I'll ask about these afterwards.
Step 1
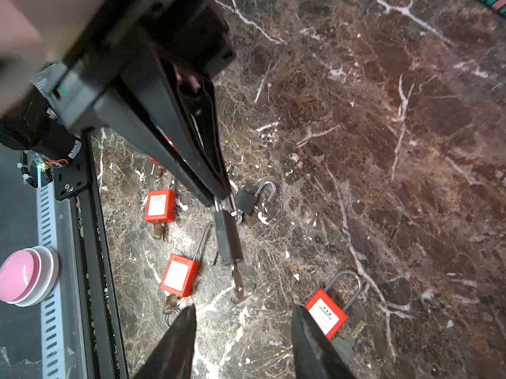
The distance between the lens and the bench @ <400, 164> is twelve inches.
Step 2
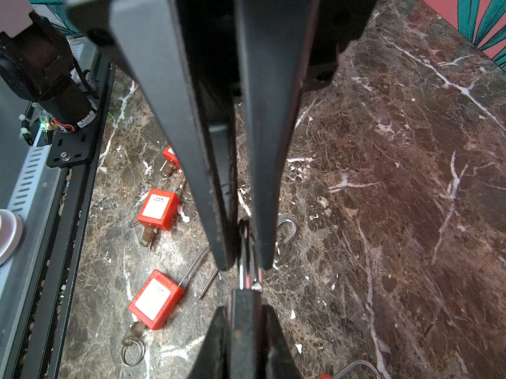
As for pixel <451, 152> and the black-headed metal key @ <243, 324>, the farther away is pixel <451, 152>.
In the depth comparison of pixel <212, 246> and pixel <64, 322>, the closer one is pixel <212, 246>.
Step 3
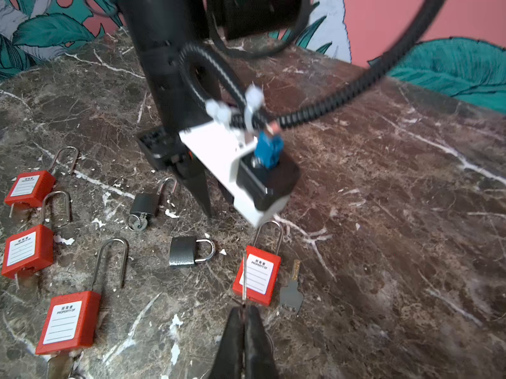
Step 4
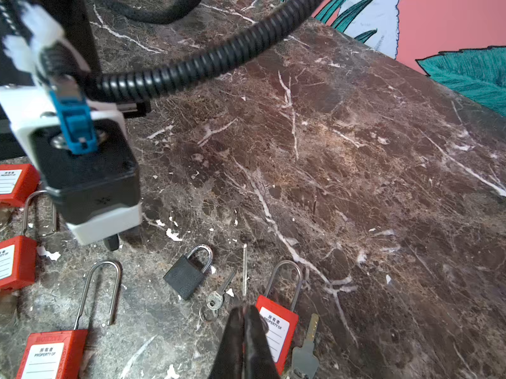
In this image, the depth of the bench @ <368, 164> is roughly twelve inches.
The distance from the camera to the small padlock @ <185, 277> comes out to eight inches.
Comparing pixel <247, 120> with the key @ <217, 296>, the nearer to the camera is the key @ <217, 296>.
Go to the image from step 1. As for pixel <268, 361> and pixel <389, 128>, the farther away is pixel <389, 128>.
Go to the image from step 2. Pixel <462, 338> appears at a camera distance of nine inches.
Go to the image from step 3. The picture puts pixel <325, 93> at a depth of sixteen inches.
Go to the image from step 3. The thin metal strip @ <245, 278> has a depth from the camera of seven inches.
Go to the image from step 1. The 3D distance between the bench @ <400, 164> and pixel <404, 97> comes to four inches.
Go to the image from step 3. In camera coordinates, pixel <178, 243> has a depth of nine inches.
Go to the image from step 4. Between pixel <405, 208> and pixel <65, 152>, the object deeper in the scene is pixel <405, 208>.
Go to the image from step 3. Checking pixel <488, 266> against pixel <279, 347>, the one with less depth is pixel <279, 347>.
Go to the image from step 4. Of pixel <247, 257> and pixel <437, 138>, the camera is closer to pixel <247, 257>.
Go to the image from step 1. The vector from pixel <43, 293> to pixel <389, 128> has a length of twenty-three inches.
